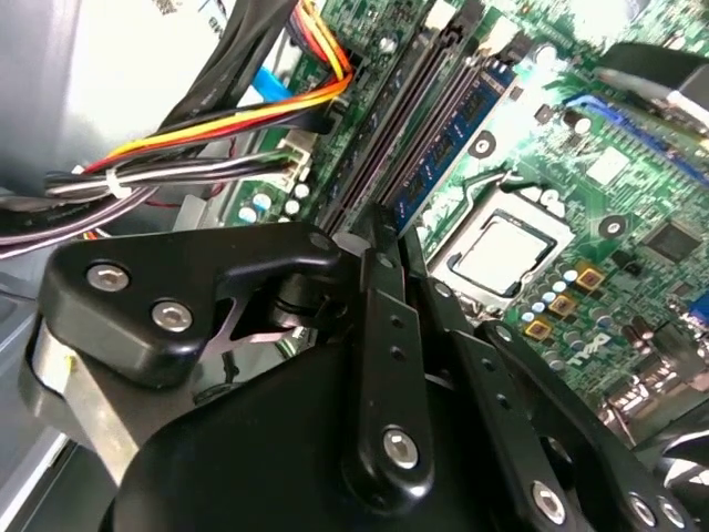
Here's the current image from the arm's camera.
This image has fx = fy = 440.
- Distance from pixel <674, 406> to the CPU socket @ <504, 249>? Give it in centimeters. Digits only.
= 13.1
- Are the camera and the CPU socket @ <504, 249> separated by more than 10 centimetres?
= yes
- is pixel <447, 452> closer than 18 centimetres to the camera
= yes
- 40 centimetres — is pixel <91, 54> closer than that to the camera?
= yes
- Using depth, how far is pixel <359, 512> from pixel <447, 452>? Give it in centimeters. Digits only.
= 2.3
